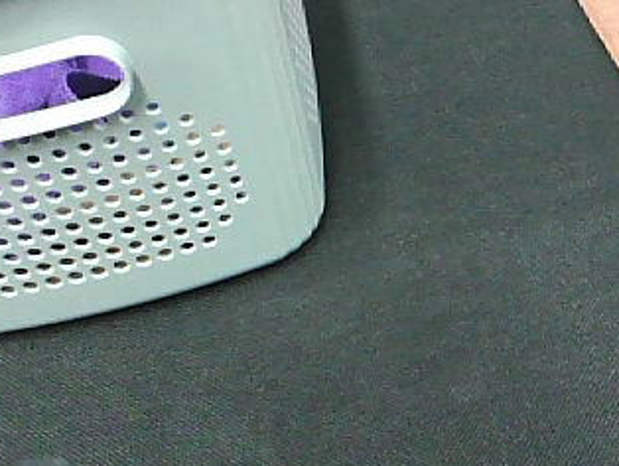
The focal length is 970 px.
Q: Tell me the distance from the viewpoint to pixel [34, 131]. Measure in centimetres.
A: 39.0
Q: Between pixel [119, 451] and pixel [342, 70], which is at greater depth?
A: pixel [342, 70]
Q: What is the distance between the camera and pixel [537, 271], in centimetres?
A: 45.2
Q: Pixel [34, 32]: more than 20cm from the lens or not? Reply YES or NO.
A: YES.
